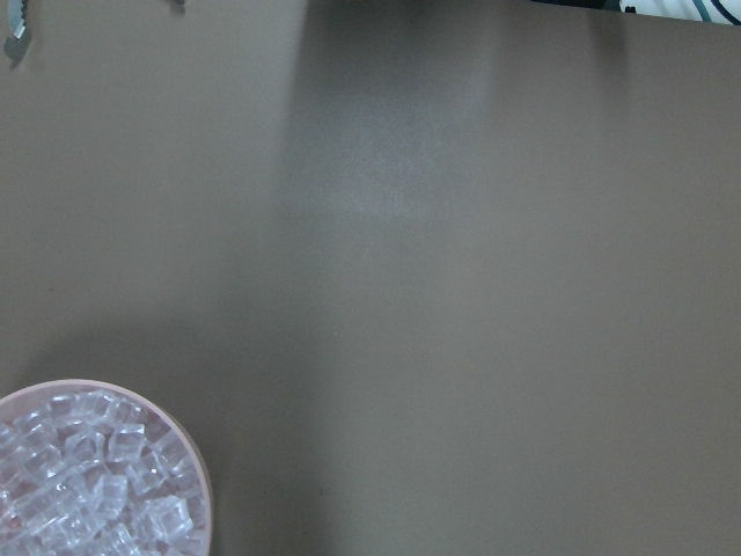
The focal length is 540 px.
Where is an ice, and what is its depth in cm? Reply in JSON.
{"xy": [127, 440], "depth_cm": 39.9}
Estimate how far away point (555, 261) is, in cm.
49.7
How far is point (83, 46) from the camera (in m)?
0.526
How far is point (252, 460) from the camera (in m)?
0.457
